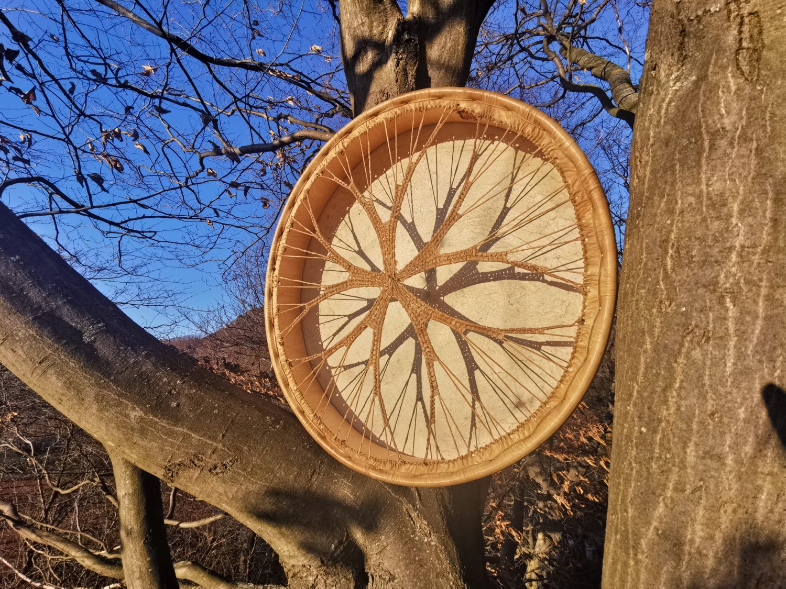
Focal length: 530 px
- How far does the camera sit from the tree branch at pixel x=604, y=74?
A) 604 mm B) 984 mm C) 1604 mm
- C) 1604 mm
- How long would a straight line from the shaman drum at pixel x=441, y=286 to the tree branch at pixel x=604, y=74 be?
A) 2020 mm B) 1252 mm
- B) 1252 mm
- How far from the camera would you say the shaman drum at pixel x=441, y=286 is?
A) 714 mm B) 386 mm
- A) 714 mm
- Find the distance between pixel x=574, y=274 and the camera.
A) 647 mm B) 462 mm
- A) 647 mm
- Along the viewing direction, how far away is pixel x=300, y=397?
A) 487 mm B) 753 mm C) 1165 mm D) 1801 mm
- B) 753 mm
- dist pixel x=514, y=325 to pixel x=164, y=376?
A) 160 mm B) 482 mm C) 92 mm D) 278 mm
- B) 482 mm
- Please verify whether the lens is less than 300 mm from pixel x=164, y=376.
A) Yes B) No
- B) No
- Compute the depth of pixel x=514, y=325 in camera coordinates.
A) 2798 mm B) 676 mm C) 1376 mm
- B) 676 mm
